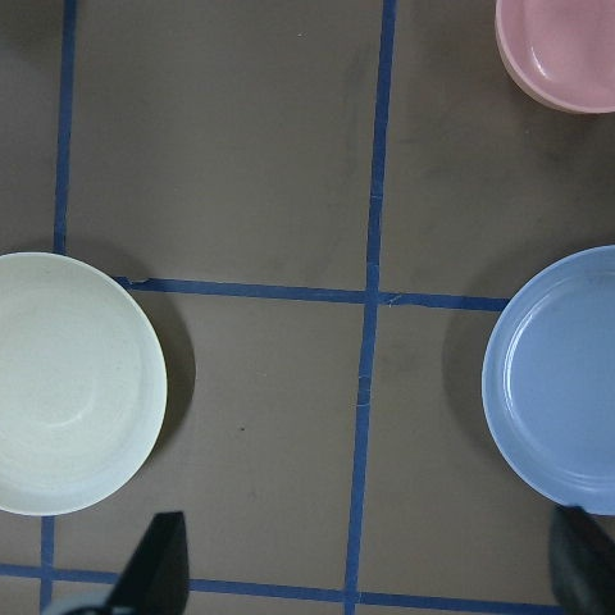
Question: How far are the pincers' tips from the cream plate @ (x=37, y=381)?
[A] 62.9 cm
[B] 38.8 cm
[C] 101.7 cm
Answer: B

Question: How far are the pincers' tips from the blue plate @ (x=605, y=378)?
[A] 8.7 cm
[B] 36.1 cm
[C] 17.8 cm
[D] 4.3 cm
Answer: B

